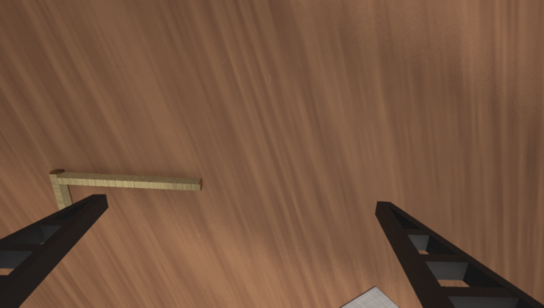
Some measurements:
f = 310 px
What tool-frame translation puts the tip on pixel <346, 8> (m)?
Right: 0.042 m; up: 0.063 m; forward: 0.056 m
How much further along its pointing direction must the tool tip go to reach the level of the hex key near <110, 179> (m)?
Approximately 0.056 m
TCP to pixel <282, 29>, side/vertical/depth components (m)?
Right: 0.014 m; up: 0.055 m; forward: 0.057 m
